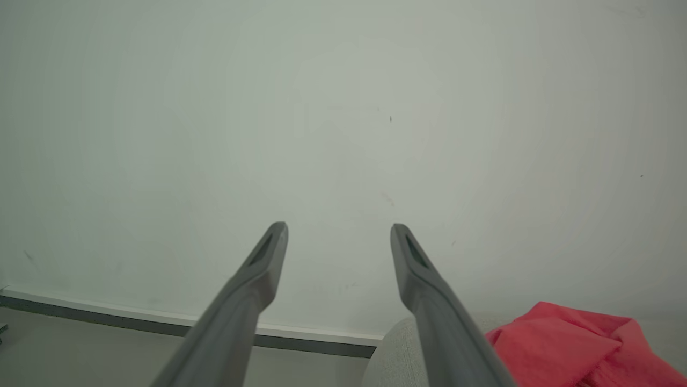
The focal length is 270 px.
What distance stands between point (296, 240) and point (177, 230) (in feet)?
0.880

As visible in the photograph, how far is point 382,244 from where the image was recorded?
1.902ft

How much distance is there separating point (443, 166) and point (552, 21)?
30.6 centimetres

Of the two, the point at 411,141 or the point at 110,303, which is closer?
the point at 411,141

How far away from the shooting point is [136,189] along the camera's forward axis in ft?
1.838

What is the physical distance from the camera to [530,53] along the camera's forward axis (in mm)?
452

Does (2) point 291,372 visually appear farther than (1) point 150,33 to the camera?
Yes

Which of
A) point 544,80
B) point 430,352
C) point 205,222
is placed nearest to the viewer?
point 430,352

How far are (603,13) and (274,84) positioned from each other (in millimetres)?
601

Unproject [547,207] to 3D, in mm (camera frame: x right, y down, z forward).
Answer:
(425, -15, 536)

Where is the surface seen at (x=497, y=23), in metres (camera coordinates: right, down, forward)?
(0.268, -0.334, 0.441)

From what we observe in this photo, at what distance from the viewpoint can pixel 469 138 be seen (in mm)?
503

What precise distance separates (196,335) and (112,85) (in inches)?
26.34

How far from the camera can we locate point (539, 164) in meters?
0.511

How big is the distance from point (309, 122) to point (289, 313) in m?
0.450

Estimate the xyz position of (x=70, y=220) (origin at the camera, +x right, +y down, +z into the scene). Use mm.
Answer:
(-640, 12, 587)

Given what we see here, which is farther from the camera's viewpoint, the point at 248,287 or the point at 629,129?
the point at 629,129

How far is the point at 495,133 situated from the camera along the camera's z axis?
49.8 centimetres

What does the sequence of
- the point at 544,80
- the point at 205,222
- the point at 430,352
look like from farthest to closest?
the point at 205,222 → the point at 544,80 → the point at 430,352

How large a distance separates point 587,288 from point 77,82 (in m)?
1.193

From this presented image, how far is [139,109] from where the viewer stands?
1.673 feet

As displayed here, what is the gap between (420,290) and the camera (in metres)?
0.079

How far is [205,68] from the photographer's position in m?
0.484
